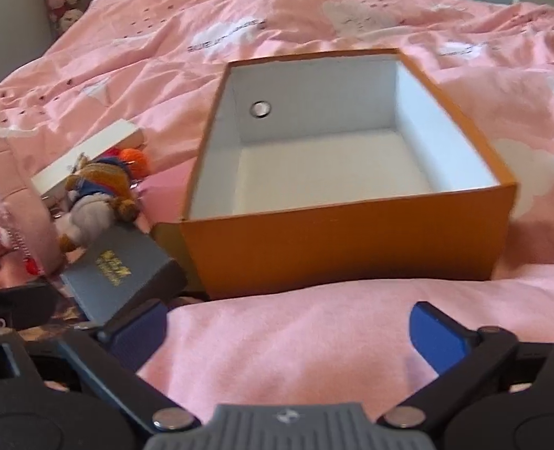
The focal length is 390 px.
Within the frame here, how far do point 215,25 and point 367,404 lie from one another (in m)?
0.817

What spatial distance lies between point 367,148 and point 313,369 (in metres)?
0.368

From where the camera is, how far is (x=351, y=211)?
227 mm

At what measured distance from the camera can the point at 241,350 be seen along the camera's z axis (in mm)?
197

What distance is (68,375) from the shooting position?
0.075 metres

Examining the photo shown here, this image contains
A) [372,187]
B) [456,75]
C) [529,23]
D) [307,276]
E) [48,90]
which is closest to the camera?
[307,276]

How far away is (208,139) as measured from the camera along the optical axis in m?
0.320

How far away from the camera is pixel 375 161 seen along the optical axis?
0.461 meters

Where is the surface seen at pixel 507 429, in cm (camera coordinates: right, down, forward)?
(3.7, 3.4, 5.0)

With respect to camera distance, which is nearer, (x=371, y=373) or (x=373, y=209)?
(x=371, y=373)

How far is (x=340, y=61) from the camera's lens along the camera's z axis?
17.76 inches

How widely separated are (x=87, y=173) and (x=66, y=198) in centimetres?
3.2

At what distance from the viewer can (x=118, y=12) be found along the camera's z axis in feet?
3.284

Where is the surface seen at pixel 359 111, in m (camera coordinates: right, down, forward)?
(0.109, -0.150, 0.500)

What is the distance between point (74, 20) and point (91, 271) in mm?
2139

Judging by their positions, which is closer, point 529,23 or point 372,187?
point 372,187

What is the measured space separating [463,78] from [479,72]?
4.1cm

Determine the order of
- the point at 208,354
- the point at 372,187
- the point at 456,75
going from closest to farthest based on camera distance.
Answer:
1. the point at 208,354
2. the point at 372,187
3. the point at 456,75

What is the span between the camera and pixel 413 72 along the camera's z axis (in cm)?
40.0

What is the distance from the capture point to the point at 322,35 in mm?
793

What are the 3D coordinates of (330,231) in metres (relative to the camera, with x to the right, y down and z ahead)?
(0.032, 0.004, 0.237)

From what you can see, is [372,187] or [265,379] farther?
[372,187]

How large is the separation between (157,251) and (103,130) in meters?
0.303
